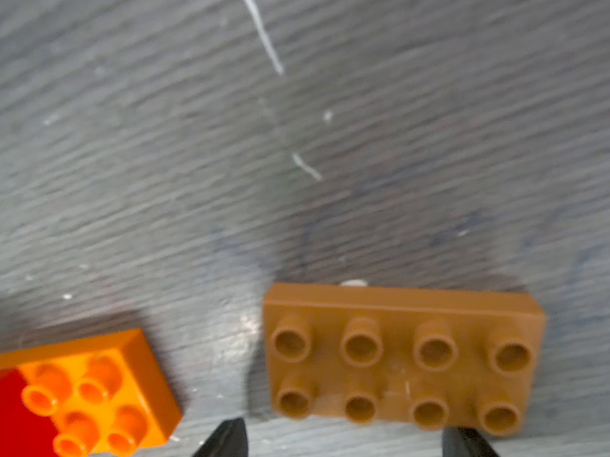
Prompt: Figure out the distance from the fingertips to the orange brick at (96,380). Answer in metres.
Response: 0.070 m

